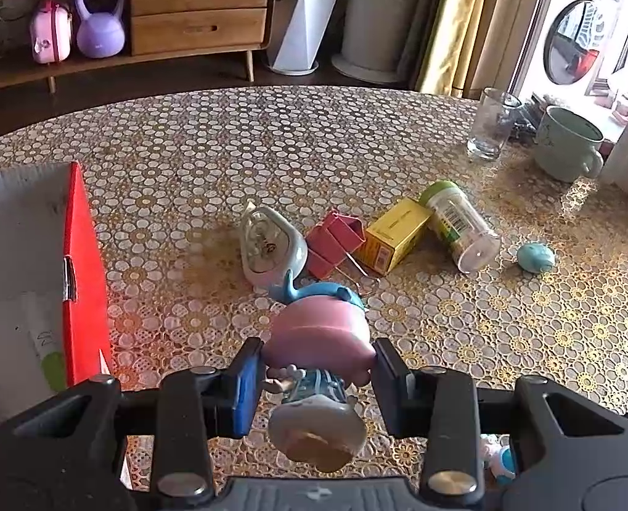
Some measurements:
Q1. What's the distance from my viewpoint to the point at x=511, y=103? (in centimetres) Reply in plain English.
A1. The camera is separated from the point at x=511, y=103 by 50.9 centimetres.

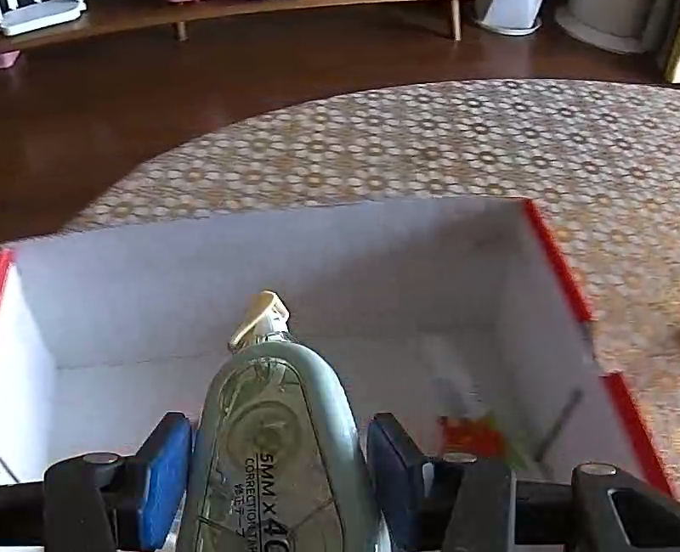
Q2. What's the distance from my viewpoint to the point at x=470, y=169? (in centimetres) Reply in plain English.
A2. The camera is separated from the point at x=470, y=169 by 52.7 centimetres.

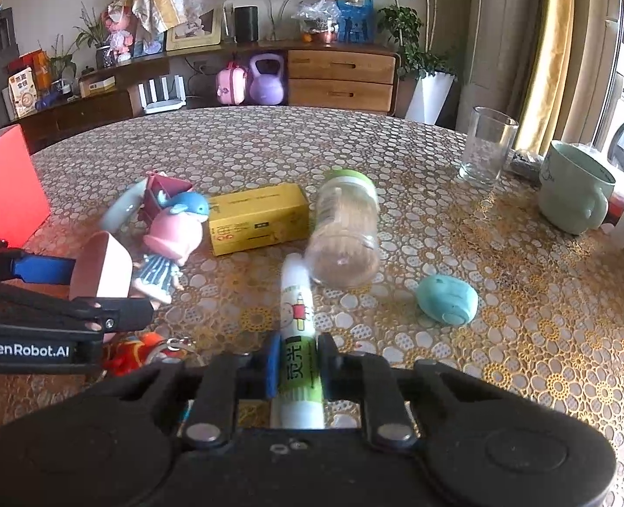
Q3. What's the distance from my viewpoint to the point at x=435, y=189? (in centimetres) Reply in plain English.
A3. The camera is separated from the point at x=435, y=189 by 30.6 centimetres.

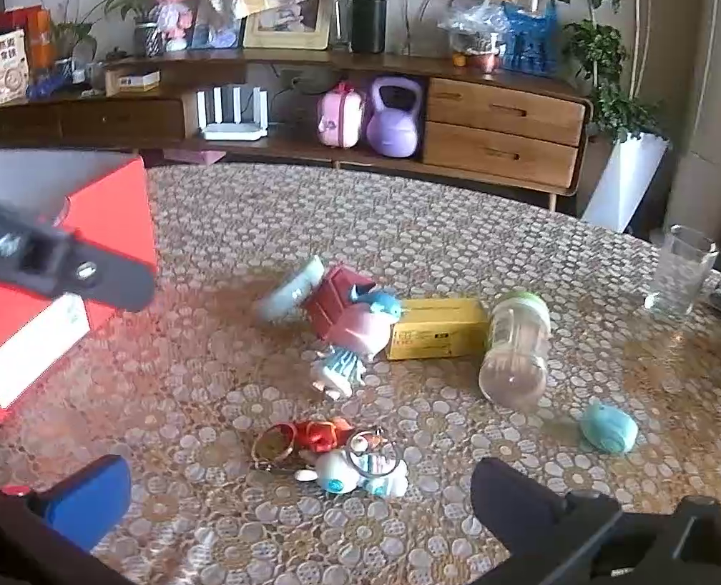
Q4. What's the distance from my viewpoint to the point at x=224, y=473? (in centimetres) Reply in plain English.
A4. The camera is separated from the point at x=224, y=473 by 27.5 centimetres.

